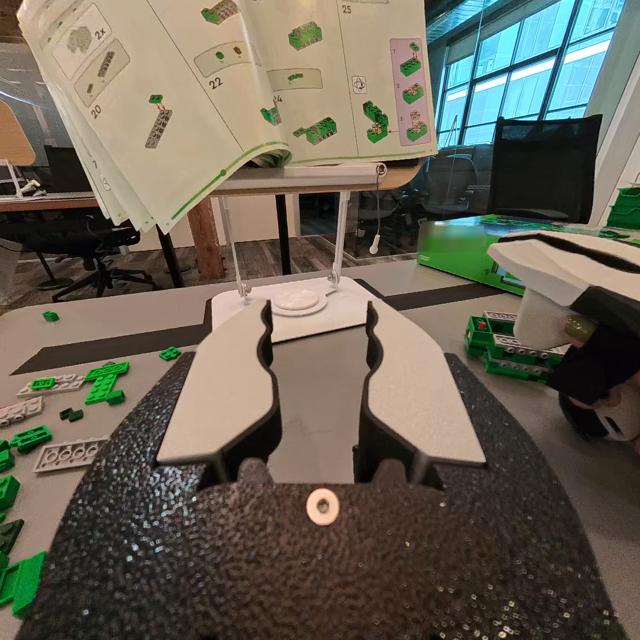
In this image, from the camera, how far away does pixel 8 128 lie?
111.3cm

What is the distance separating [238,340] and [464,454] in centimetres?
7.6

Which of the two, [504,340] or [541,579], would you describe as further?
[504,340]

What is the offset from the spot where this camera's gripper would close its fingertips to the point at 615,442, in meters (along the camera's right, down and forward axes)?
(0.205, 0.094, 0.042)

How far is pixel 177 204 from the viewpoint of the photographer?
220 millimetres

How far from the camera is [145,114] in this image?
0.698 ft

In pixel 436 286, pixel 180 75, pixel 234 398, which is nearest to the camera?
pixel 234 398

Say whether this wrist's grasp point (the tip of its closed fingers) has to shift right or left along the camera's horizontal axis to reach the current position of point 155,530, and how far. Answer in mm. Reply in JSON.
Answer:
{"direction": "left", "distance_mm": 28}

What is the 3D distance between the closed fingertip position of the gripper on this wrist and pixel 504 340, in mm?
193

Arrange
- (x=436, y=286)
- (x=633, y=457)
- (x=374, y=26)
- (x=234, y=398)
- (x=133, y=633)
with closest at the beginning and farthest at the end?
(x=133, y=633)
(x=234, y=398)
(x=633, y=457)
(x=374, y=26)
(x=436, y=286)

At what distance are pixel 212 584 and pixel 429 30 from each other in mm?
6520

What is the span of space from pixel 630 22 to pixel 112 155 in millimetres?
4913

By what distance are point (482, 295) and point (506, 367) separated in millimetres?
192

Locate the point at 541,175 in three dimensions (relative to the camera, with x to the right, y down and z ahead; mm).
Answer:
(907, -592, 1101)

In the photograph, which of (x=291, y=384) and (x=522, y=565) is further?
(x=291, y=384)

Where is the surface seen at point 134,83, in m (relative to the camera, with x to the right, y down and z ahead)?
(-0.145, -0.185, 0.211)

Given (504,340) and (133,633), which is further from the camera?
(504,340)

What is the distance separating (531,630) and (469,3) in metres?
5.969

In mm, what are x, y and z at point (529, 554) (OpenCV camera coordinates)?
(37, 41, 47)

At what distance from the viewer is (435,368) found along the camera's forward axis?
0.282ft

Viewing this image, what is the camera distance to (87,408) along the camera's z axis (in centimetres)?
22.1

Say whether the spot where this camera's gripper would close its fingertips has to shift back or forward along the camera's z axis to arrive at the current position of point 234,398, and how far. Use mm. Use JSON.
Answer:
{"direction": "back", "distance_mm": 69}

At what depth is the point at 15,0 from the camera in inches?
88.62

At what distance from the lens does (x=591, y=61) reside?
3.189 metres

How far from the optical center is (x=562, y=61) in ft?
11.328

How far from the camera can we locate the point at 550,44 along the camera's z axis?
3.553 m

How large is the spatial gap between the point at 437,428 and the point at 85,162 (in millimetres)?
336
